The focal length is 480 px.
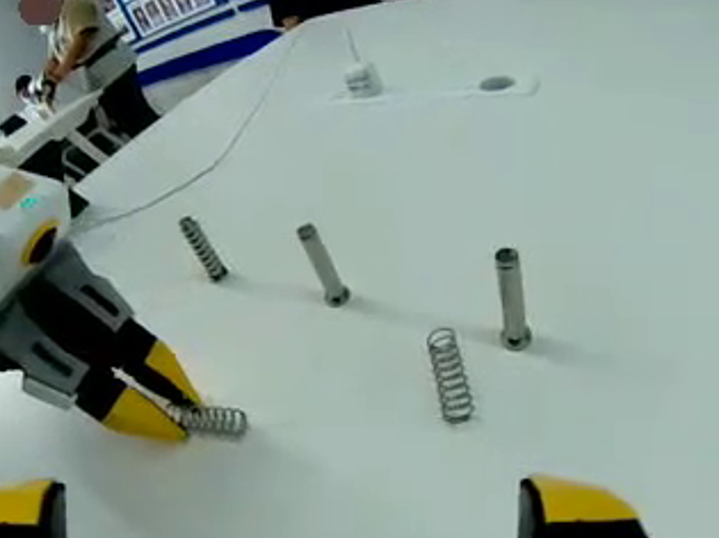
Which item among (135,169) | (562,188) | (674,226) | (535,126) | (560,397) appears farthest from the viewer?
(135,169)

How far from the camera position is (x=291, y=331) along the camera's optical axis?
0.30m

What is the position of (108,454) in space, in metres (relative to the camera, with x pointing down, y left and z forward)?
(0.122, 0.158, 0.263)

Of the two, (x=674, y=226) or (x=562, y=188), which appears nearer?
(x=674, y=226)

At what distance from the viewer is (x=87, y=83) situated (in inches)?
81.84

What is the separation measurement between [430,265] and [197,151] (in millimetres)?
453

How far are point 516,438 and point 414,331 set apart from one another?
9.1 cm

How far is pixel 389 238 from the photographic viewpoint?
34.5 cm

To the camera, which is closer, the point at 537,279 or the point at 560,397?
the point at 560,397

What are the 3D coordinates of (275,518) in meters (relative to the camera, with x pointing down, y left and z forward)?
(0.120, 0.037, 0.205)

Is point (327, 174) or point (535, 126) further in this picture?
point (327, 174)

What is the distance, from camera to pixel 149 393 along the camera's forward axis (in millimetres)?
293

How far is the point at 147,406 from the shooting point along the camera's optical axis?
0.785 ft

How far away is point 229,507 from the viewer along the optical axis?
0.710 feet

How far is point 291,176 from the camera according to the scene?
472 mm

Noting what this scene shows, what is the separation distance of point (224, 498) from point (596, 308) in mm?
220

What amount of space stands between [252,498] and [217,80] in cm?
94.6

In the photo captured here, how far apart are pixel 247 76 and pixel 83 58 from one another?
175.5 centimetres

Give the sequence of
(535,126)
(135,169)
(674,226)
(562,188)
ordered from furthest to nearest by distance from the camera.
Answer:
(135,169), (535,126), (562,188), (674,226)

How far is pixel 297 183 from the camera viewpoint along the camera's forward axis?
0.46 meters

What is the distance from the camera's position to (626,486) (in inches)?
6.53

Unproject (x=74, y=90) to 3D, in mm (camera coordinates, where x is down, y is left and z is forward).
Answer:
(-983, 1518, 2139)

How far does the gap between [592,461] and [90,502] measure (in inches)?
10.88
